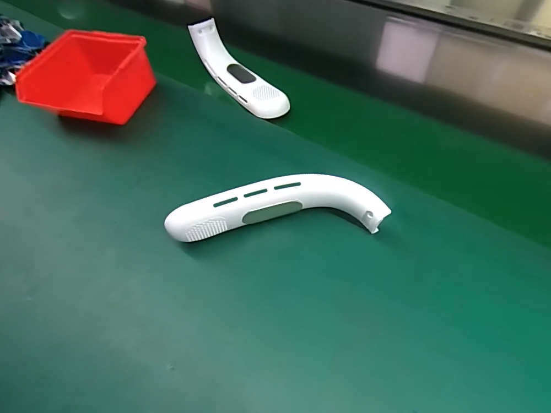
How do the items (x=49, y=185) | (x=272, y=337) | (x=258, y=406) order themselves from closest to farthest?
(x=258, y=406), (x=272, y=337), (x=49, y=185)

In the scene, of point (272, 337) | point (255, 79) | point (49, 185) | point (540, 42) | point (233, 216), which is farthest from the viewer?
point (540, 42)

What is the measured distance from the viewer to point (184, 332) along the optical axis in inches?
11.15

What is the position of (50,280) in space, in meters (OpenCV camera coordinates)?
(-0.205, 0.067, 0.308)

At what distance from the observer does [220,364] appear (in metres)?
0.267

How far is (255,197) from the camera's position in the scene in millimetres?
311

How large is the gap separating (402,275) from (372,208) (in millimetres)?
66

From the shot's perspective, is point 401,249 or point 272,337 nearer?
point 272,337

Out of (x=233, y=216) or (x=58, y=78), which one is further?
(x=58, y=78)

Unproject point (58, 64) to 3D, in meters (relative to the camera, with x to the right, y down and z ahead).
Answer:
(-0.276, -0.180, 0.431)

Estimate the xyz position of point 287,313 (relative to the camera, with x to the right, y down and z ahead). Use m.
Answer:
(0.010, 0.091, 0.288)

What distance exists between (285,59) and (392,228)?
210.7cm

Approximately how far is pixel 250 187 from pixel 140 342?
0.523 feet

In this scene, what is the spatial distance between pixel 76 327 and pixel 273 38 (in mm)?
2151

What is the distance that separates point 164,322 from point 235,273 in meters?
0.073

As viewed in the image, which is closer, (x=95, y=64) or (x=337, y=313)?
(x=337, y=313)

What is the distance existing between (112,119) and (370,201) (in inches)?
12.36

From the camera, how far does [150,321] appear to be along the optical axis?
288mm

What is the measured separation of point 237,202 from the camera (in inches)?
12.07

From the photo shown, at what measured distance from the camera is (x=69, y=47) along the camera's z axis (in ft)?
1.467

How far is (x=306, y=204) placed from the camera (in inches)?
12.83

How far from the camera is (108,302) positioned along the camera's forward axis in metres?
0.298

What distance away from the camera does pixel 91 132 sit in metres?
0.423
